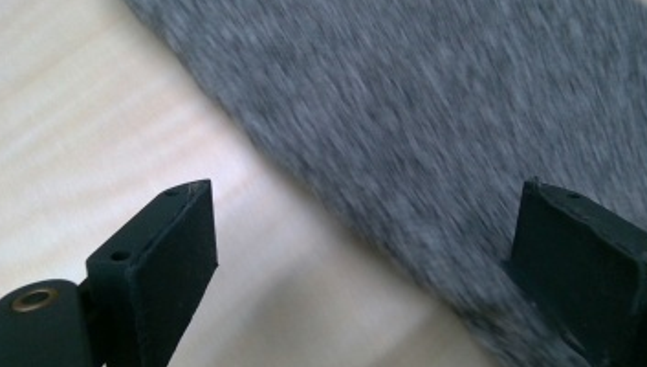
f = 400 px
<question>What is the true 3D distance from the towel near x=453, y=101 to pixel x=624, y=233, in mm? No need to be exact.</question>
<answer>69 mm</answer>
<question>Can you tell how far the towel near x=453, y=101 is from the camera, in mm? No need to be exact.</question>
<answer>127 mm</answer>
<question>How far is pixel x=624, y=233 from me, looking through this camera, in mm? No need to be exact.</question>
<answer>69 mm</answer>
